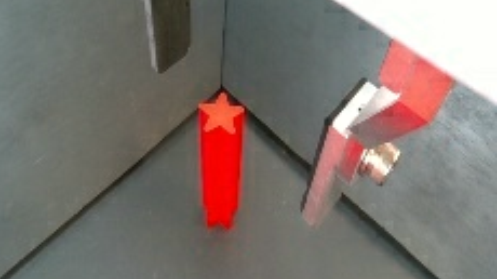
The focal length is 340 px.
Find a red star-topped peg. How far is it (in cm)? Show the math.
Pixel: (221, 161)
Opposite edges: (199, 160), (240, 160)
Span in the image = 240 - 199 = 41 px
True span ~ 3.4 cm
Depth = focal length * true span / span in the image = 340 * 3.4 / 41 = 28.2 cm
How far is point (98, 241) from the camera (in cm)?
32.6
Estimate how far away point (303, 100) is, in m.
0.358
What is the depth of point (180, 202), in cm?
34.6
